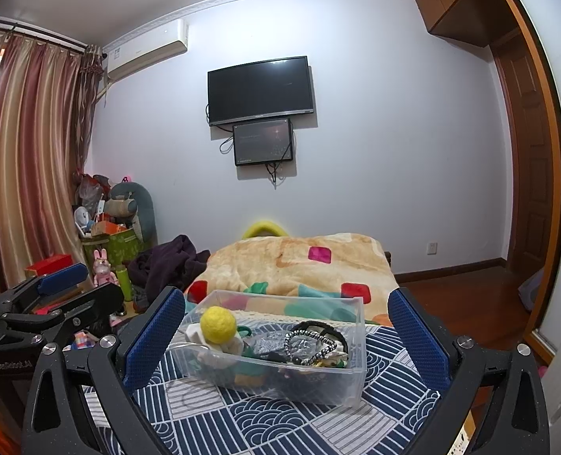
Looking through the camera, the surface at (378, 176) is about one hundred fifty-four centimetres away.
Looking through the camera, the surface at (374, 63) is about one hundred thirty-five centimetres away.
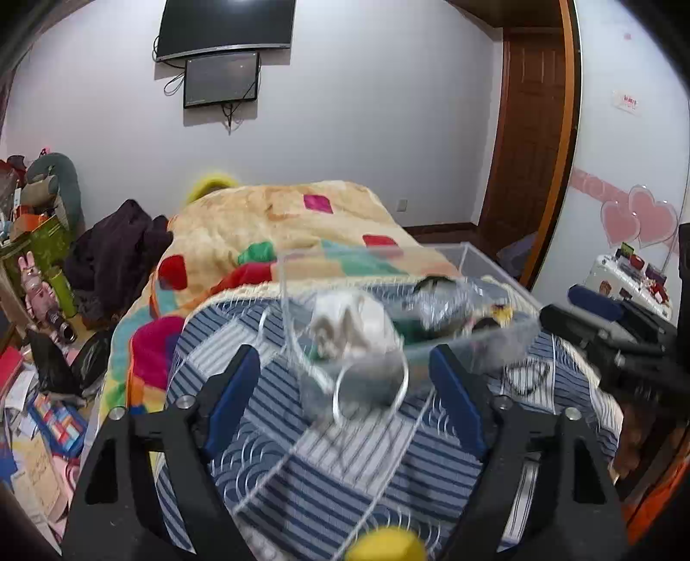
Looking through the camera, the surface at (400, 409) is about twenty-one centimetres away.
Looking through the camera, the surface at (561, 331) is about eleven centimetres away.
